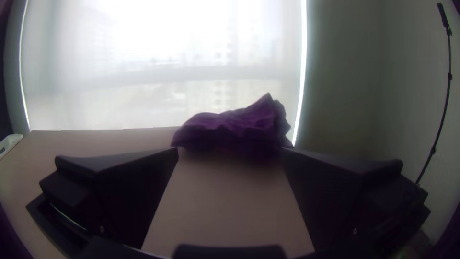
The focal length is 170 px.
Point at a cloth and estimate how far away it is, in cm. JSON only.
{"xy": [245, 131], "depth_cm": 35.5}
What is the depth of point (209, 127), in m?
0.386
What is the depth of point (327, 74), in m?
0.656
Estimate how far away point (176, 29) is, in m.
0.660
